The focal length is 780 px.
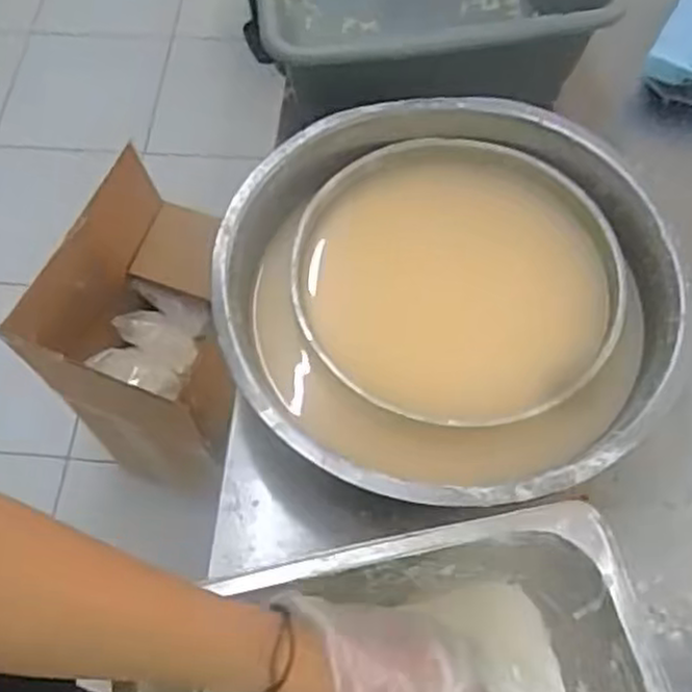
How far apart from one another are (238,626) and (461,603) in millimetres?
246

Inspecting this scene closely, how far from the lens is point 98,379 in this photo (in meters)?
1.066

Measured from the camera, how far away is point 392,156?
0.732 metres

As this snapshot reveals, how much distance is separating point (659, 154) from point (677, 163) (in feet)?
0.073

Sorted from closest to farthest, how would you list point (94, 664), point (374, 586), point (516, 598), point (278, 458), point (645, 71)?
1. point (94, 664)
2. point (374, 586)
3. point (516, 598)
4. point (278, 458)
5. point (645, 71)

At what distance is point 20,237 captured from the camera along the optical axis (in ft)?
7.022

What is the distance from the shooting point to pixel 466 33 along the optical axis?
73.8 centimetres

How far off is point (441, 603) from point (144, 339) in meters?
0.868

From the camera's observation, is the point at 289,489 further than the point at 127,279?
No

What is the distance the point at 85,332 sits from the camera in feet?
4.179

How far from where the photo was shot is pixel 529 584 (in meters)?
0.603

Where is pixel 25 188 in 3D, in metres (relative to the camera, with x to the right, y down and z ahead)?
(-0.852, -0.416, 2.046)

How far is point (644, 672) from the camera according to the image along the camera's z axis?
470 mm

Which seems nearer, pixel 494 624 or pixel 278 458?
pixel 494 624

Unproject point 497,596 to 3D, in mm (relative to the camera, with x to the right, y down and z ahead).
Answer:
(118, 196, 612)

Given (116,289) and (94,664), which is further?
(116,289)

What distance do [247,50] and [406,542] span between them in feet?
6.169

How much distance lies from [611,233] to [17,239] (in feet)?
6.115

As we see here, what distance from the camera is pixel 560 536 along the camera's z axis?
512 mm

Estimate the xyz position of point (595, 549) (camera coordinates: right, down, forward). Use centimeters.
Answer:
(16.1, 13.2, 50.9)

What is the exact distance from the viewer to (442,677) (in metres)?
0.464

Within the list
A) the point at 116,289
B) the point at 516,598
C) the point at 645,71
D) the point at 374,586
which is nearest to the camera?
the point at 374,586

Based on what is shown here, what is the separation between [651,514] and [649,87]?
46.4 centimetres
